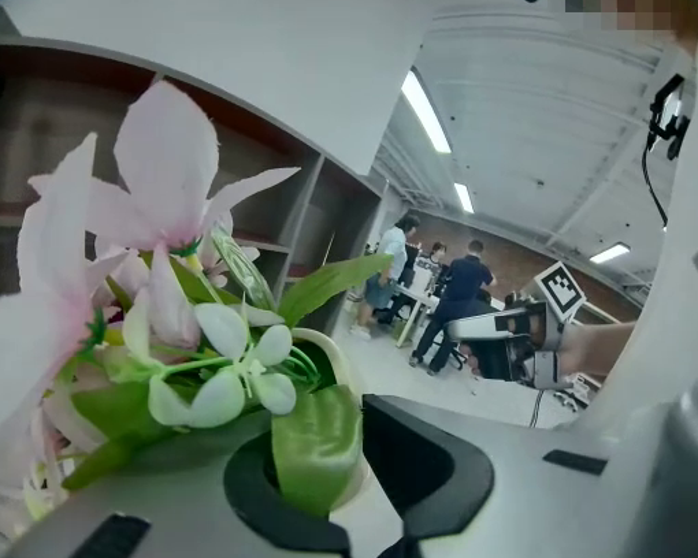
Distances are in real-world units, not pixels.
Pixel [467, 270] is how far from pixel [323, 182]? about 192 centimeters
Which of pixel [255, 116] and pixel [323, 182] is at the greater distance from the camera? pixel [323, 182]
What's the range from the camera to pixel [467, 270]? about 197 centimeters
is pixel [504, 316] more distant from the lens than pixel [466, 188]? no
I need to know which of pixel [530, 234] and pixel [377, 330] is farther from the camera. pixel [530, 234]
